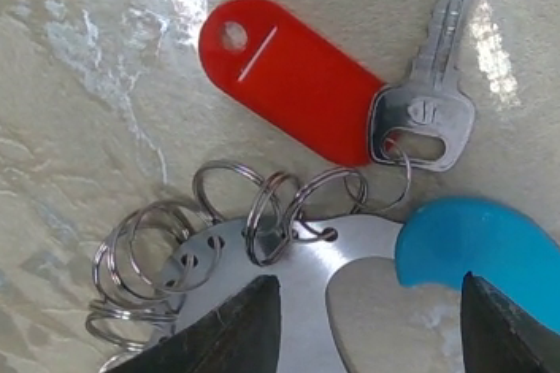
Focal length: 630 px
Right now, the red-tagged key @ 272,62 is 56 millimetres from the gripper tips.
